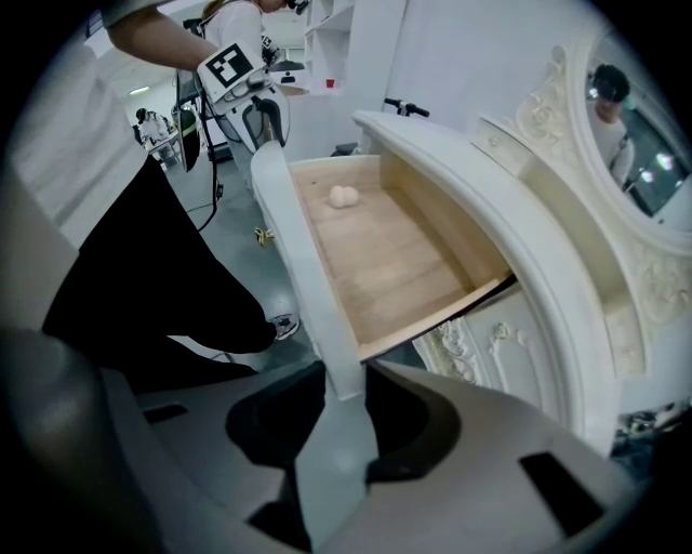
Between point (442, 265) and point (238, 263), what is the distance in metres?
1.113

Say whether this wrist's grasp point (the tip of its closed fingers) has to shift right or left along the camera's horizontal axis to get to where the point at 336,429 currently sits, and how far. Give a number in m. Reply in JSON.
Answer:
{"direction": "left", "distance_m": 0.048}

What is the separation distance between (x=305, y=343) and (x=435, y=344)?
0.613 metres

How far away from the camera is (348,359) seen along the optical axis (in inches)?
4.12

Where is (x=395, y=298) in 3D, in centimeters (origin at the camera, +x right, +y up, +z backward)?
(6.8, -2.8, -23.1)

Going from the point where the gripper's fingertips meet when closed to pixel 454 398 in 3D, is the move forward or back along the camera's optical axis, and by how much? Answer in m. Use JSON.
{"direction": "back", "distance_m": 0.062}

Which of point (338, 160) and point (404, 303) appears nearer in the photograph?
point (404, 303)

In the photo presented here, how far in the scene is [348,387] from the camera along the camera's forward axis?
9.7 cm

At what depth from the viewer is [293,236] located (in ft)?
0.414

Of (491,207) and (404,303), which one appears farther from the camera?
(404,303)

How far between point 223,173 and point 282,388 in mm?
2321

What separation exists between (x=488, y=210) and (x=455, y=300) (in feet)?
0.476

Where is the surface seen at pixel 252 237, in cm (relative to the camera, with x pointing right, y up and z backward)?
(-67.0, 29.0, -103.4)

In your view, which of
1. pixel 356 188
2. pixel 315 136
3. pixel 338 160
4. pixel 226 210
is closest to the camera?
pixel 338 160

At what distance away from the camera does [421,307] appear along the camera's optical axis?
8.90 inches

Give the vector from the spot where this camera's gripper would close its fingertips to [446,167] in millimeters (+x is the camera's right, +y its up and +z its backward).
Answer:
(135, 199, -64)

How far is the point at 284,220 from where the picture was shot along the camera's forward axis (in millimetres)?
129

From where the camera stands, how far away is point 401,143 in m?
0.205

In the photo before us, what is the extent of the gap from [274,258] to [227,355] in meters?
0.626

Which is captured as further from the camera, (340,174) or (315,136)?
(315,136)

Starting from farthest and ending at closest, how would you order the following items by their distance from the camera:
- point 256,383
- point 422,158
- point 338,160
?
1. point 338,160
2. point 422,158
3. point 256,383

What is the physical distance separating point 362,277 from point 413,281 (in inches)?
3.19

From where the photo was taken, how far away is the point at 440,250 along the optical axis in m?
0.283

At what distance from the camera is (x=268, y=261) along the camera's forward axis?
958mm

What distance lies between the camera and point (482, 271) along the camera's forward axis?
0.227 metres

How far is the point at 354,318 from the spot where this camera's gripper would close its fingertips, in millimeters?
108

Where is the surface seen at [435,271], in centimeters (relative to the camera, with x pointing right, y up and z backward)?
(14.9, 1.3, -26.0)
